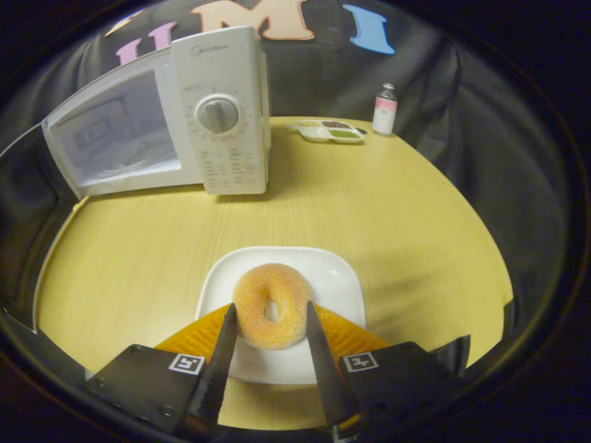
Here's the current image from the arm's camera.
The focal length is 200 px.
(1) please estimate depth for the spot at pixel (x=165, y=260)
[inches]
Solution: about 7.6 inches
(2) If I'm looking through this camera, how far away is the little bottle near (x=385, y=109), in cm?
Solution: about 43.7 centimetres
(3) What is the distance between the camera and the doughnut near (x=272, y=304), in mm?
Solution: about 151 millimetres
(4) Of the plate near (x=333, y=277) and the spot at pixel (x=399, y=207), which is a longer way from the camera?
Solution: the spot at pixel (x=399, y=207)
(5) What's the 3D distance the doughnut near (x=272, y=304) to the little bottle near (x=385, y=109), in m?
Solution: about 0.597 metres
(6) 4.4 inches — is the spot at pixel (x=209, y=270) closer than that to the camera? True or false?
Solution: false
